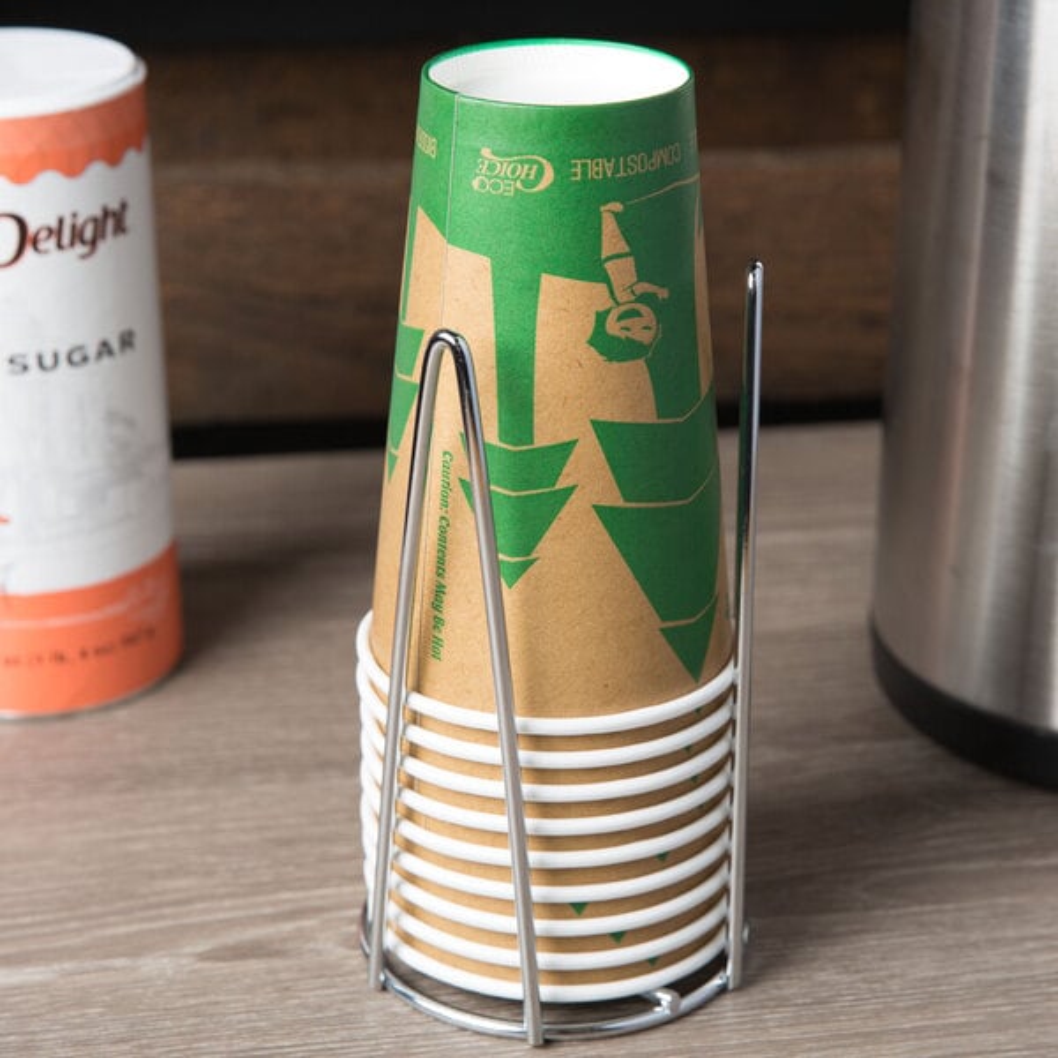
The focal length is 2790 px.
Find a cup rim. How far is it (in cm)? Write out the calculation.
Pixel: (551, 723)
Opposite edges: (371, 678), (720, 695)
Size in the image = sqrt((720 - 371)^2 + (695 - 678)^2) = 349 px
Actual size ≈ 8.3 cm
Distance = focal length * actual size / size in the image = 2790 * 8.3 / 349 = 66.4 cm
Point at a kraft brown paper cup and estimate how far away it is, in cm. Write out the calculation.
Pixel: (561, 379)
Opposite edges: (556, 41), (572, 713)
Size in the image = sqrt((572 - 556)^2 + (713 - 41)^2) = 672 px
Actual size ≈ 15.6 cm
Distance = focal length * actual size / size in the image = 2790 * 15.6 / 672 = 64.8 cm
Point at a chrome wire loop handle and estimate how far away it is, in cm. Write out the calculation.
Pixel: (743, 610)
Opposite edges: (732, 986), (753, 261)
Size in the image = sqrt((753 - 732)^2 + (986 - 261)^2) = 725 px
Actual size ≈ 17.8 cm
Distance = focal length * actual size / size in the image = 2790 * 17.8 / 725 = 68.5 cm
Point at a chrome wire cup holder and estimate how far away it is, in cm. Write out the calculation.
Pixel: (399, 690)
Opposite edges: (536, 1044), (753, 261)
Size in the image = sqrt((753 - 536)^2 + (1044 - 261)^2) = 813 px
Actual size ≈ 20.1 cm
Distance = focal length * actual size / size in the image = 2790 * 20.1 / 813 = 69.0 cm
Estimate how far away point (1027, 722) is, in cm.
78.5
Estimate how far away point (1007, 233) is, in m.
0.740
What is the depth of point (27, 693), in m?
0.841
